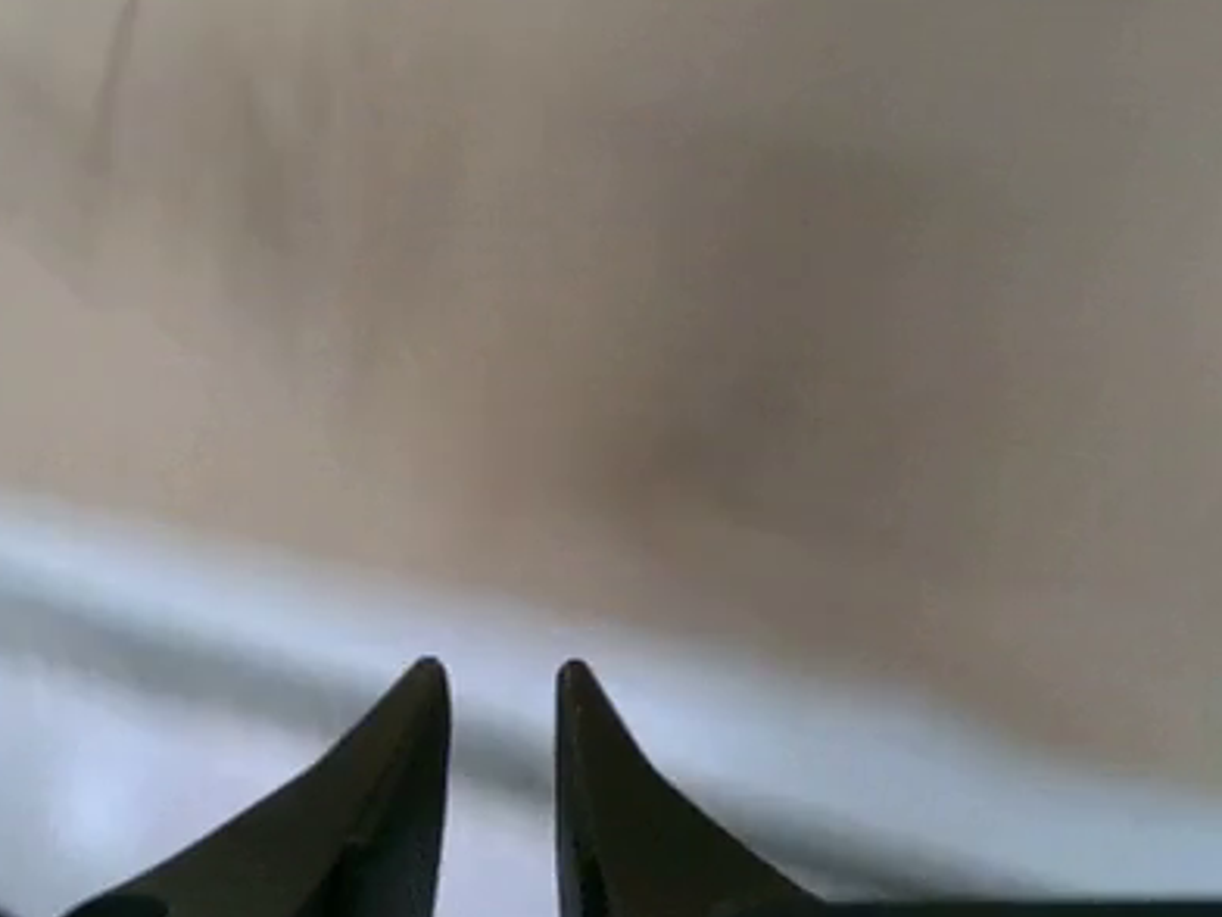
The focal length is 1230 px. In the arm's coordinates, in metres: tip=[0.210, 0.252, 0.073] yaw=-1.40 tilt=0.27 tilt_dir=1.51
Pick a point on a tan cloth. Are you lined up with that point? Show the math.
Tan cloth: pixel (942, 238)
Going straight down, the gripper lands at: (616, 375)
Offset right in the image ~ 0.042 m
Offset up in the image ~ 0.032 m
Image right, in the arm's axes = (cos(yaw), sin(yaw)) = (cos(-1.40), sin(-1.40)) = (0.170, -0.985)
Image up, in the arm's axes = (-sin(yaw), cos(yaw)) = (0.985, 0.170)
Move = offset right * image right + offset up * image up = 0.042 * (0.170, -0.985) + 0.032 * (0.985, 0.170) = (0.039, -0.036) m
Goal = tip + move = (0.210, 0.252) + (0.039, -0.036) = (0.249, 0.216) m
Length of the move = sqrt(0.039**2 + (-0.036)**2) = 0.053 m
Lined up (within 0.02 m)? 0.053 >= 0.02, so no
